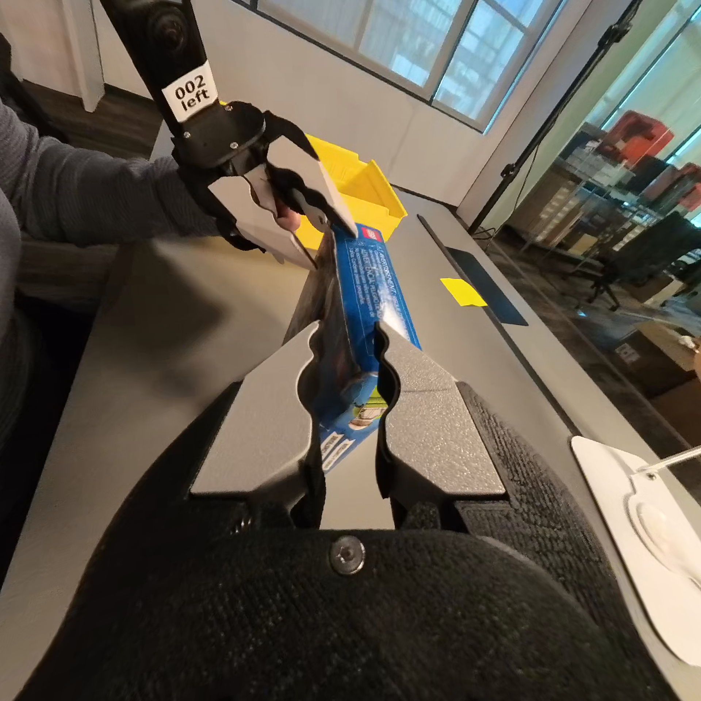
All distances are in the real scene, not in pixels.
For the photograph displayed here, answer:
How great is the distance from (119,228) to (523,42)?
380.3 centimetres

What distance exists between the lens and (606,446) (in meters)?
0.435

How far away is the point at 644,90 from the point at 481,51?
2.075m

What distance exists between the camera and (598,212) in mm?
3484

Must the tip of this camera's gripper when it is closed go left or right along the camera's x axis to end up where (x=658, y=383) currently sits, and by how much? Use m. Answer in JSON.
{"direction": "right", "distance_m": 2.353}

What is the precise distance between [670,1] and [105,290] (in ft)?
13.452

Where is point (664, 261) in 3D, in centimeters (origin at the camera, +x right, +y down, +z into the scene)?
(298.6, -84.5, 279.5)

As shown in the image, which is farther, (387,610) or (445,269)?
(445,269)

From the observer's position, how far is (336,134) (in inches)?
102.91

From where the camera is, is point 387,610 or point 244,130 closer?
point 387,610

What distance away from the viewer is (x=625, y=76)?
2.961 metres

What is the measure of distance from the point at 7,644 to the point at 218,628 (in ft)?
0.696

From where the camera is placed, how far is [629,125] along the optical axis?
2889mm

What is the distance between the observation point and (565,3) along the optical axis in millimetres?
2348

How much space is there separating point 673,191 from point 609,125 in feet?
3.586

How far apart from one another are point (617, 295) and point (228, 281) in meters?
5.180

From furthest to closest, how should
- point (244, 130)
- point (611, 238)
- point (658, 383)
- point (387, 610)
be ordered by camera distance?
point (611, 238) > point (658, 383) > point (244, 130) > point (387, 610)

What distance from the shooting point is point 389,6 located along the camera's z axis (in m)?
2.168

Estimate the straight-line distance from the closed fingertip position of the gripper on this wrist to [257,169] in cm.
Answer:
17.6

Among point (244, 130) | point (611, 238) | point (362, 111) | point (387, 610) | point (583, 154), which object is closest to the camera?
point (387, 610)

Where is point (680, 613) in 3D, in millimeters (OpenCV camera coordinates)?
(335, 266, 298)

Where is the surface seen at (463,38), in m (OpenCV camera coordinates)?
(0.929, -2.570, 2.425)

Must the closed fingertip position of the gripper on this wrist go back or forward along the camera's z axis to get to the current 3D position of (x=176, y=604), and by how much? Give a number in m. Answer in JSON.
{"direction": "back", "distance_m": 0.109}

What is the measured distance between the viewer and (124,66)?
1.988 metres

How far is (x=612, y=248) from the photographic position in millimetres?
3598

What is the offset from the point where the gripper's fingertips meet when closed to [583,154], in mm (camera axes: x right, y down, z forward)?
(2279, -1898, 2717)

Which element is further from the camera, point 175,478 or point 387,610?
point 175,478
